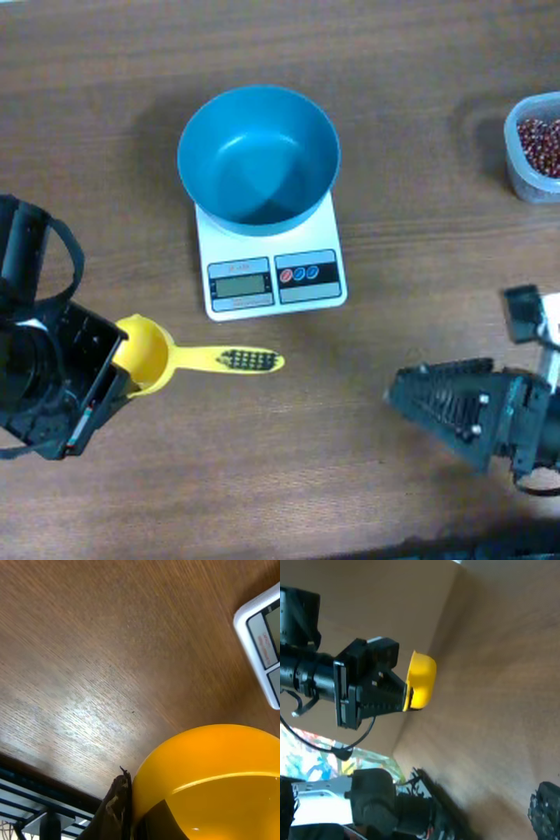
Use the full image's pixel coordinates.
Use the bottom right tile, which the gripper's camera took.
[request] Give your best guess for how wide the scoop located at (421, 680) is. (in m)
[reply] 0.029m
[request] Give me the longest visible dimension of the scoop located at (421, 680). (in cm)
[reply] 6.2cm
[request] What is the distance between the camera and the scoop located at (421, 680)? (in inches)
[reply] 10.7in
